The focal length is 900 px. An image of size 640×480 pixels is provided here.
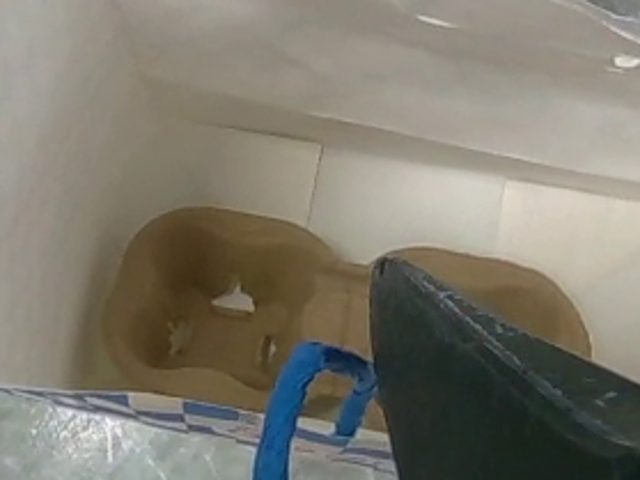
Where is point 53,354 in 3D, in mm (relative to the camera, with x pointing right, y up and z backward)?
(-116, -51, -386)

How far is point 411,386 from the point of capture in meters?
0.131

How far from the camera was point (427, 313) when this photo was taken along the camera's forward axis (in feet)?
0.404

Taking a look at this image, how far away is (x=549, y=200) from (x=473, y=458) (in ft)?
1.310

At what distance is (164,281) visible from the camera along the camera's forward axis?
45.4cm

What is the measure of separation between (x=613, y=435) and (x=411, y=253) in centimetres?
39.7

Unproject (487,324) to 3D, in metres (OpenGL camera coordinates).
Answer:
(0.020, -0.010, -0.115)

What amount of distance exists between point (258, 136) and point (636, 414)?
1.377 feet

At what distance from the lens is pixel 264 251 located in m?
0.458

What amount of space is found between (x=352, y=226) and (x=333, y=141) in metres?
0.046

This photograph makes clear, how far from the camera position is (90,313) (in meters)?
0.437

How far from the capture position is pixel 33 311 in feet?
1.143

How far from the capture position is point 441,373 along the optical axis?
0.387ft

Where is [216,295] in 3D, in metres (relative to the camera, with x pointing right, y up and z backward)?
(-0.054, -0.028, -0.471)

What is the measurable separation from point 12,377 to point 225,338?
157 millimetres

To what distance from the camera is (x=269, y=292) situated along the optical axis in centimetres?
46.4

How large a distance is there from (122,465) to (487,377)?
1.329ft

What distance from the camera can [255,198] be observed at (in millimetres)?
495
